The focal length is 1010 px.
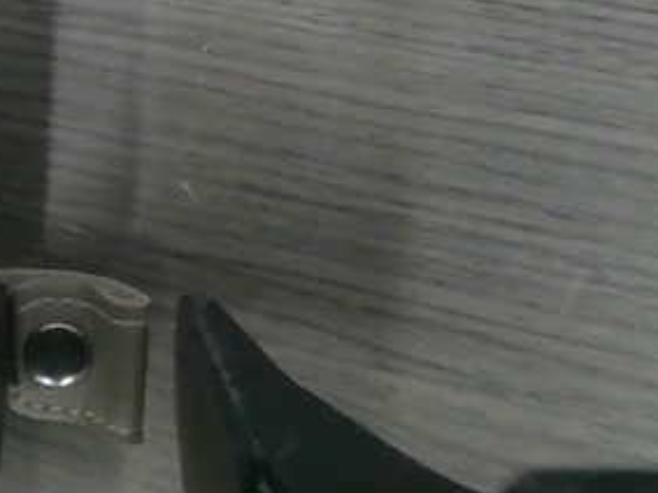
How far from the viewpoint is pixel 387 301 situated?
0.152 meters

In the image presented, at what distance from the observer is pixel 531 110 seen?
0.144 metres

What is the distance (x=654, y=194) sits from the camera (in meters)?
0.144

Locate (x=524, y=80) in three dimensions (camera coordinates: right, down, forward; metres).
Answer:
(0.025, -0.022, 0.143)

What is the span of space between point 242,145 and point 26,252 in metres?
0.040

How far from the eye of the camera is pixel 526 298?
0.149m

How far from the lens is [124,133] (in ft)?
0.500

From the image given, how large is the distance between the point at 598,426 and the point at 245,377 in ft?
0.204

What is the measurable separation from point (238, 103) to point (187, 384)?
4.2cm

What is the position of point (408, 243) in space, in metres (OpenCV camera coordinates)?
(0.010, -0.001, 0.150)

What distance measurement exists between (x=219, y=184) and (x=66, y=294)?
0.093 feet

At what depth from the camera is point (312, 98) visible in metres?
0.147

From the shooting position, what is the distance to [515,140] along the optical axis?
14.5 centimetres

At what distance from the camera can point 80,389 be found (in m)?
0.148

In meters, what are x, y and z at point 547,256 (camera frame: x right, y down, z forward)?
(0.029, 0.001, 0.147)

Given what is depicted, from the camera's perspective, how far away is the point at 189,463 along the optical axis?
0.133m

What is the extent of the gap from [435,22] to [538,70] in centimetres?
1.5

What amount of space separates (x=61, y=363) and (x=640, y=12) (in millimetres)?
92
